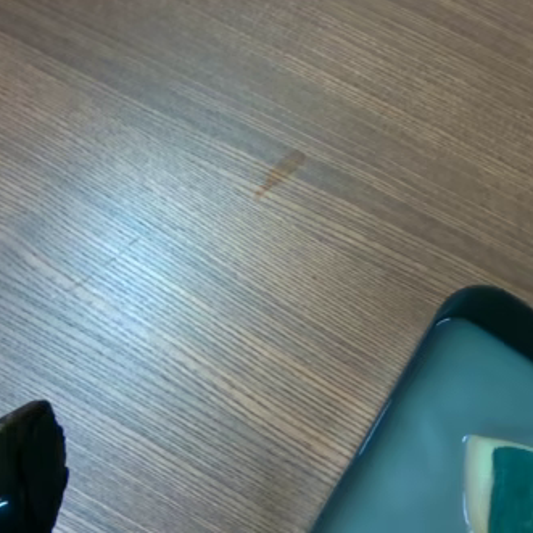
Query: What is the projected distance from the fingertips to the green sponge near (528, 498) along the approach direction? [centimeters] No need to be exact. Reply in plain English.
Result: Projected onto the approach axis, the distance from the fingertips to the green sponge near (528, 498) comes to 8 centimeters.
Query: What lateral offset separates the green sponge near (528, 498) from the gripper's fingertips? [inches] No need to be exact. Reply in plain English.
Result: In the left-right direction, the green sponge near (528, 498) is displaced from the claw by 4 inches right.
